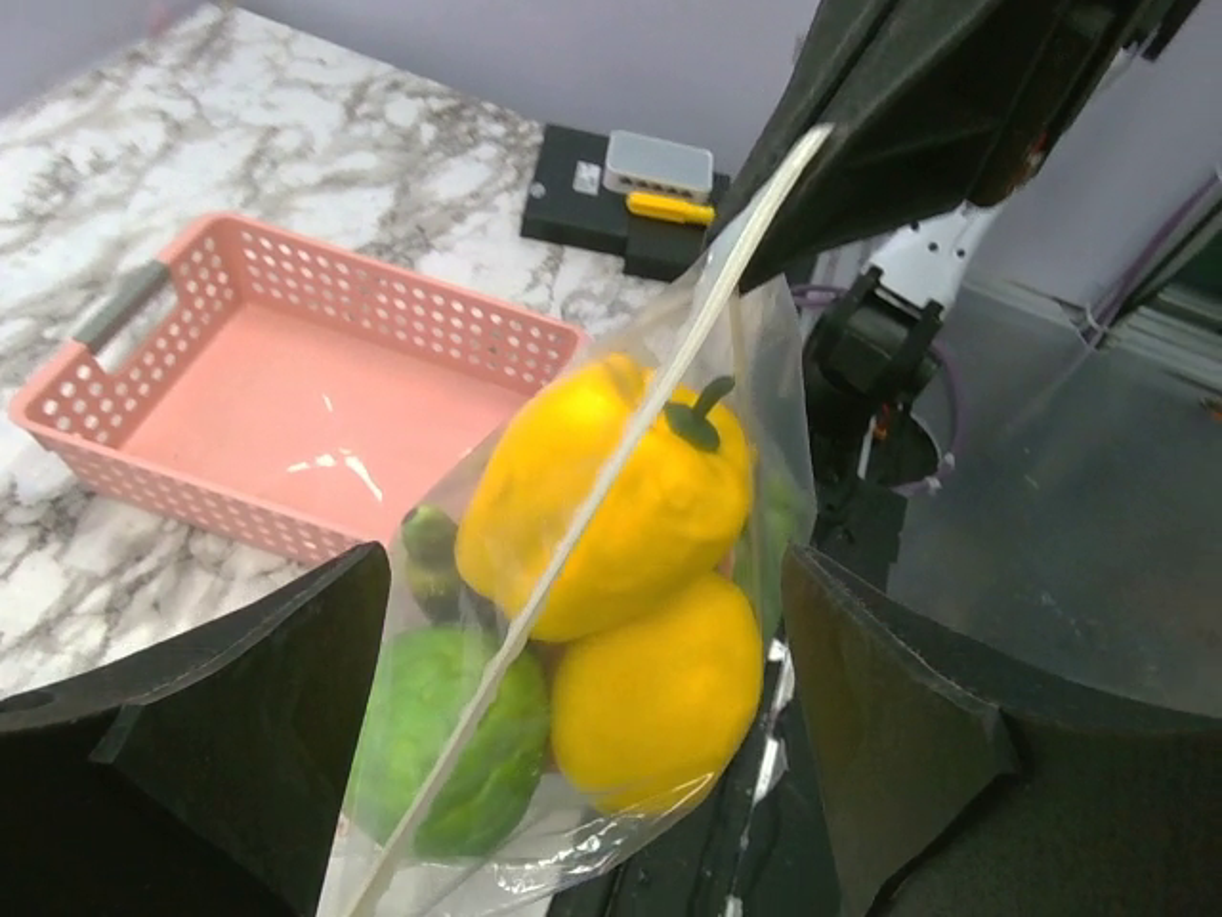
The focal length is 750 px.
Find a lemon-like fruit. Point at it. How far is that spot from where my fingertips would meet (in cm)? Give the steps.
Where the fingertips would meet: at (583, 562), depth ≈ 14.9 cm
Lemon-like fruit: at (657, 696), depth ≈ 22.3 cm
Ahead = object depth − fingertip depth = 22.3 − 14.9 = 7.4 cm
Right of the fingertips ≈ 1.9 cm
Down from the fingertips ≈ 4.9 cm
Distance = √(ahead² + right² + down²) = √(7.4² + 1.9² + 4.9²) = 9.1 cm
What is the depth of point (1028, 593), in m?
0.58
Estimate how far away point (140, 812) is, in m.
0.07
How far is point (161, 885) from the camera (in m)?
0.07
